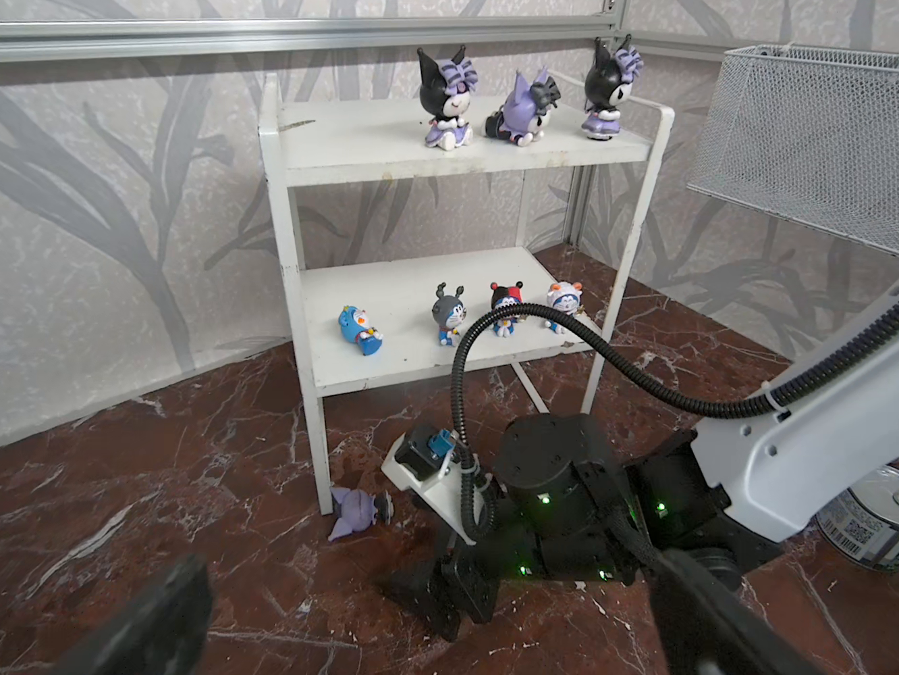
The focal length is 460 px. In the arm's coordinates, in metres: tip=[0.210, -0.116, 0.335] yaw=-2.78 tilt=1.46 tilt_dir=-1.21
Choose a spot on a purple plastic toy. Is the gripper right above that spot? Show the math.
Purple plastic toy: pixel (611, 73)
Where the gripper would land: below the picture
Gap right in the picture ≈ 0.129 m
Gap up in the picture ≈ 0.308 m
Picture right, in the arm's axes = (cos(yaw), sin(yaw)) = (cos(-2.78), sin(-2.78)) = (-0.935, -0.354)
Picture up, in the arm's axes = (-sin(yaw), cos(yaw)) = (0.354, -0.935)
Move = gap right * picture right + gap up * picture up = 0.129 * (-0.935, -0.354) + 0.308 * (0.354, -0.935) = (-0.012, -0.334) m
Target = tip + move = (0.210, -0.116) + (-0.012, -0.334) = (0.198, -0.450) m
Length of the move = sqrt((-0.012)^2 + (-0.334)^2) = 0.334 m
Lined up (within 0.02 m)? 0.334 >= 0.02, so no
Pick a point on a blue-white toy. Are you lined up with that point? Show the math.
Blue-white toy: pixel (355, 327)
Where the gripper would land: below the picture
Gap right in the picture ≈ -0.063 m
Gap up in the picture ≈ 0.292 m
Picture right, in the arm's axes = (cos(yaw), sin(yaw)) = (cos(-2.78), sin(-2.78)) = (-0.935, -0.354)
Picture up, in the arm's axes = (-sin(yaw), cos(yaw)) = (0.354, -0.935)
Move = gap right * picture right + gap up * picture up = -0.063 * (-0.935, -0.354) + 0.292 * (0.354, -0.935) = (0.162, -0.251) m
Target = tip + move = (0.210, -0.116) + (0.162, -0.251) = (0.372, -0.367) m
Length of the move = sqrt(0.162^2 + (-0.251)^2) = 0.299 m
Lined up (within 0.02 m)? 0.299 >= 0.02, so no
